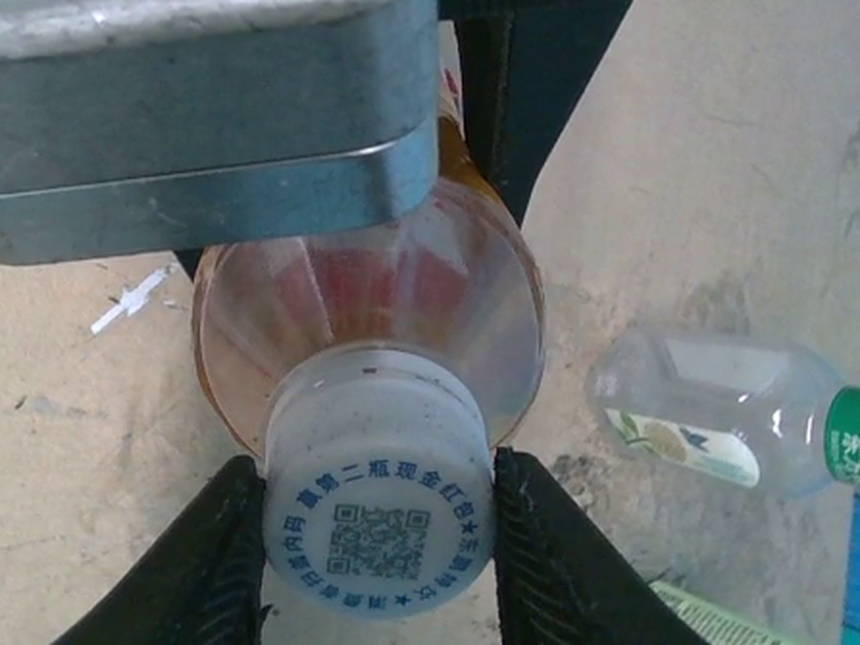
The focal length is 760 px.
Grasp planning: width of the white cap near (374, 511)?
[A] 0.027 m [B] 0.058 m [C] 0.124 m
A
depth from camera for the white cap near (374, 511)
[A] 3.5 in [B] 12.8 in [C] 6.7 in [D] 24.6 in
A
